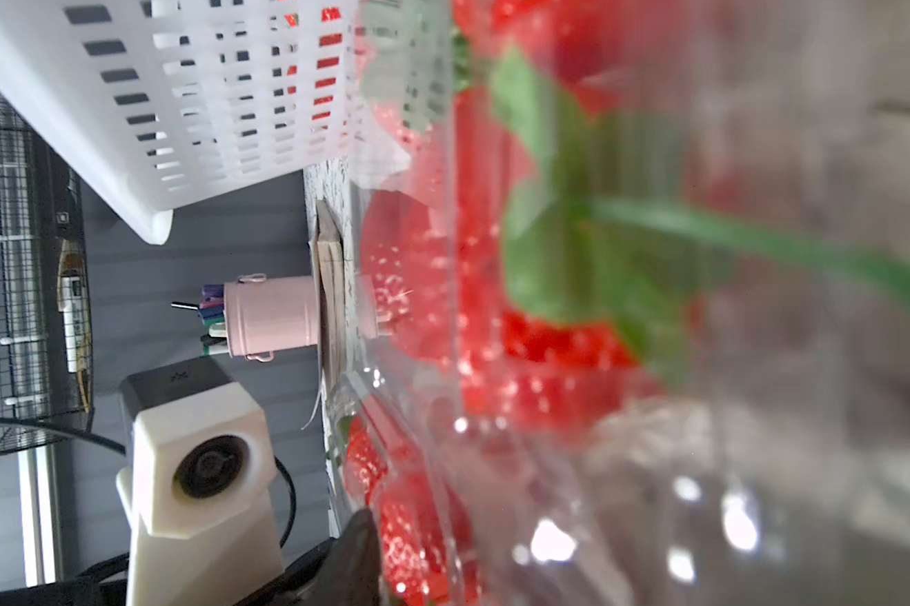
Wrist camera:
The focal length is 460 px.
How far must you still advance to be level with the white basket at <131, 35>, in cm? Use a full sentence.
Along the gripper's pointing direction, the white basket at <131, 35> lies ahead of the fingertips by 8.4 cm.
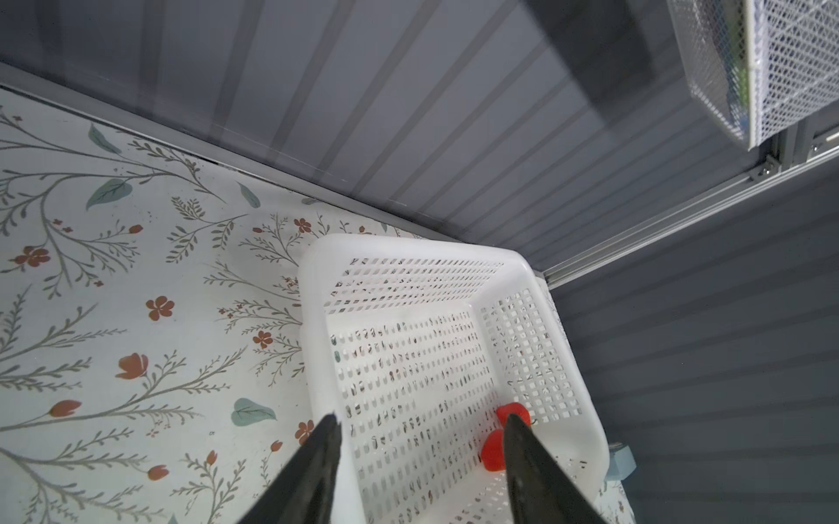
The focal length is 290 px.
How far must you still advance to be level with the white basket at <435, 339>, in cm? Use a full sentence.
Along the gripper's pointing direction, the white basket at <435, 339> lies ahead of the fingertips by 23.7 cm.
